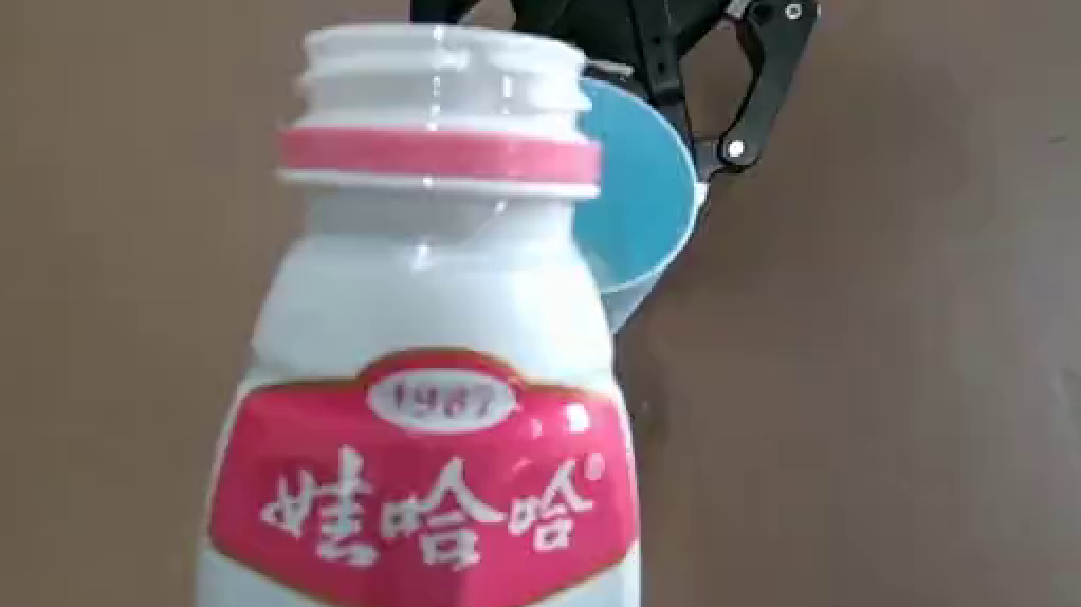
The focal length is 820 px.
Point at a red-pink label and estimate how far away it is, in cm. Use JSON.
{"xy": [434, 491], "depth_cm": 8.4}
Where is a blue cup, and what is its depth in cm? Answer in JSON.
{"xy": [631, 229], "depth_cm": 25.2}
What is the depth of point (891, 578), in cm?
27.7
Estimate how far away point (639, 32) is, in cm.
27.6
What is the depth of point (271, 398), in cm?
9.0
